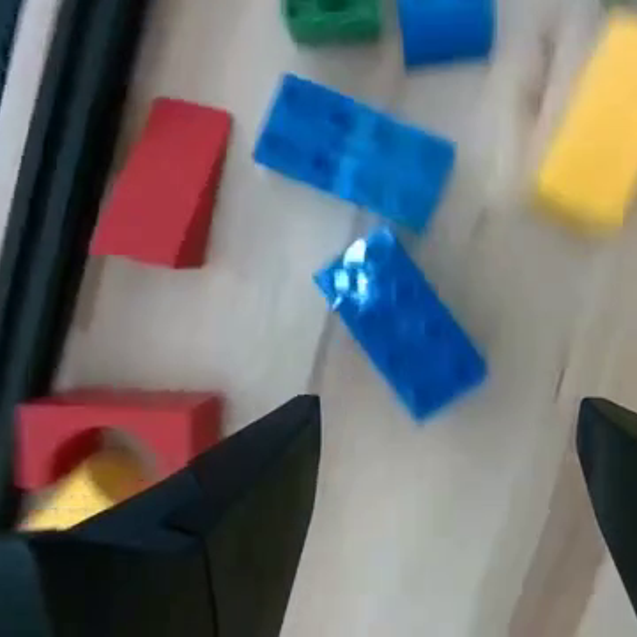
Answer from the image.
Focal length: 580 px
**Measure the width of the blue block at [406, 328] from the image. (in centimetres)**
approx. 3.2cm

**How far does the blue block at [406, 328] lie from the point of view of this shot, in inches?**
approx. 7.8in

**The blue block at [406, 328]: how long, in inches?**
approx. 2.5in

